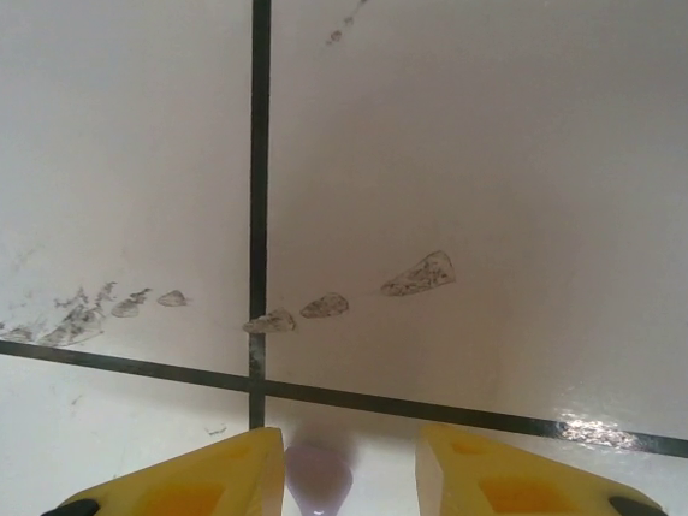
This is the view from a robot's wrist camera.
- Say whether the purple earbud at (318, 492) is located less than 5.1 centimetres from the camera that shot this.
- No.
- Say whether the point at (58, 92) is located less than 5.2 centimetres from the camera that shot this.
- No.
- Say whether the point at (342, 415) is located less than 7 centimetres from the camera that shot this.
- No.
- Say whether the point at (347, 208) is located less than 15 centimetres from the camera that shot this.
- Yes.
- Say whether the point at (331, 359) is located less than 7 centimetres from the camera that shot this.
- No.
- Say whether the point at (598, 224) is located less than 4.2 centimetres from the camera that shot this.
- No.
